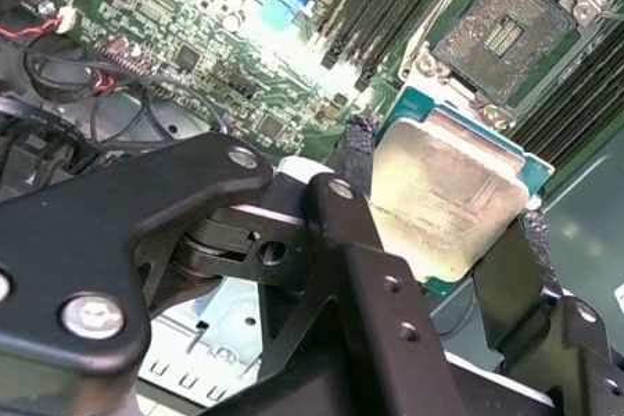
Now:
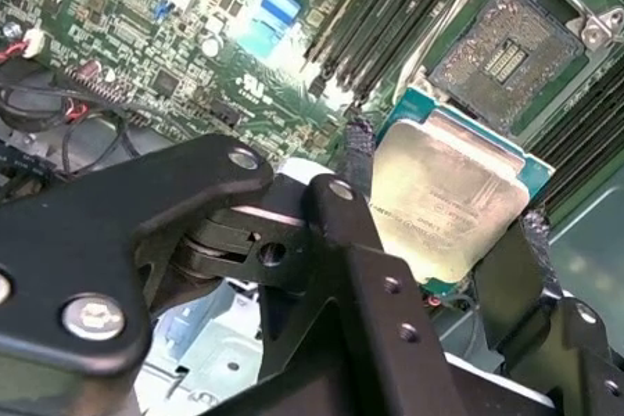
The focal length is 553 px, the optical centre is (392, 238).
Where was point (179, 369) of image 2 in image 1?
[199, 324]
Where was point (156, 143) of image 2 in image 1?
[176, 115]
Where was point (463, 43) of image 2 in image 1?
[464, 20]
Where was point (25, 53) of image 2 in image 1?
[58, 29]
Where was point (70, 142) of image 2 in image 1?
[97, 114]
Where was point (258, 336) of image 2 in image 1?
hidden
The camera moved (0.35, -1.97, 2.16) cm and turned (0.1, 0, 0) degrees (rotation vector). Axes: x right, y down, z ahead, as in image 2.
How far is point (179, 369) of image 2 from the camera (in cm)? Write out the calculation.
Match in image 1: (199, 324)
Lens distortion: small
Corrected for the turn = (199, 324) rotated by (-0.1, 0, 0) degrees = (199, 325)
Parallax in y = 325 - 369 = -44 px
Pixels from centre = 325 - 238 = 87 px
Depth = (focal length * move down - pixels from centre * move ahead) / parallax = (553 * (-1.97) - 87 * 2.16) / (-44) = (-1089.41 - 187.92) / (-44) = -1277.33 / (-44) = 29.0 cm
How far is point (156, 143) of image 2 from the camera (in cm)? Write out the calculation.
Match in image 1: (176, 115)
Lens distortion: small
Corrected for the turn = (176, 115) rotated by (-0.1, 0, 0) degrees = (176, 116)
Parallax in y = 116 - 143 = -27 px
Pixels from centre = 116 - 238 = -122 px
Depth = (focal length * move down - pixels from centre * move ahead) / parallax = (553 * (-1.97) - (-122) * 2.16) / (-27) = (-1089.41 - (-263.52)) / (-27) = -825.89 / (-27) = 30.6 cm
